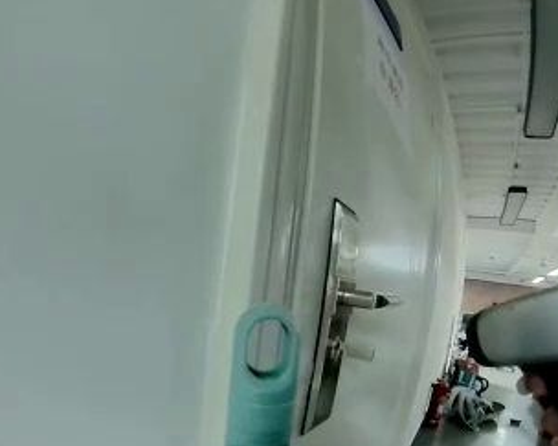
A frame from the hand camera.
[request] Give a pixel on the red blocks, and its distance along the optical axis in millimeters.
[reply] I can't find the red blocks in this picture.
